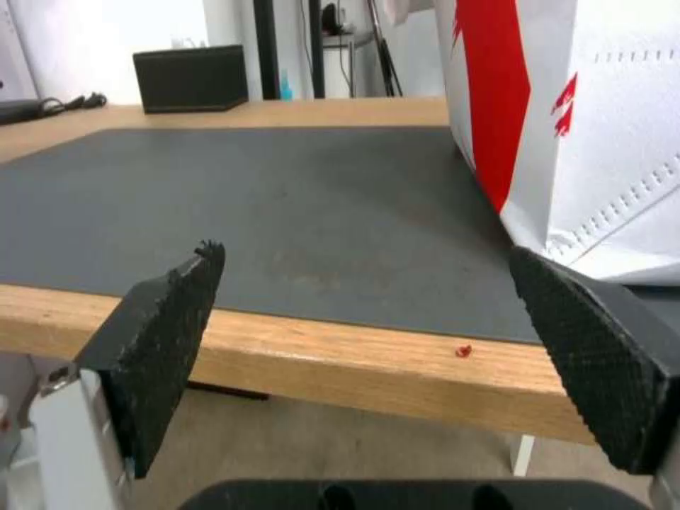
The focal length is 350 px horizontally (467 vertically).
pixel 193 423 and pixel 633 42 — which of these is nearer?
pixel 633 42

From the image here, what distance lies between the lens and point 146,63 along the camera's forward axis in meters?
0.726

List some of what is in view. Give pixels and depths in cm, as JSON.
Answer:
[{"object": "black tissue box", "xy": [190, 77], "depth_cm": 71.7}]

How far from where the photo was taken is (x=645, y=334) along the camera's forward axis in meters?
0.077

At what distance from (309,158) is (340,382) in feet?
0.998

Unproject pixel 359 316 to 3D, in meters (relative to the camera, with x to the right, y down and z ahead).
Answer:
(0.011, 0.027, 0.207)

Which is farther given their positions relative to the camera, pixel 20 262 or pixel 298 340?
pixel 20 262

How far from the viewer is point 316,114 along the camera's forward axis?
668mm

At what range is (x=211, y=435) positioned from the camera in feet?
3.742

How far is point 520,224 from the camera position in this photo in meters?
0.214

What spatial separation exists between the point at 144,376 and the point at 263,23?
0.964 m

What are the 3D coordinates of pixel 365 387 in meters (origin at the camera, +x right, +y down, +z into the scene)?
(0.013, 0.053, 0.184)

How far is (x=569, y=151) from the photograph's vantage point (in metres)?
0.182

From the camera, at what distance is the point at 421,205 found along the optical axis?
31.9 cm

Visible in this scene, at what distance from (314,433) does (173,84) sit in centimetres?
85.1

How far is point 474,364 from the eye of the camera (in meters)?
0.176

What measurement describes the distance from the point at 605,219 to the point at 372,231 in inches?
6.12

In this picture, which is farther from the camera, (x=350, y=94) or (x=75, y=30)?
(x=350, y=94)
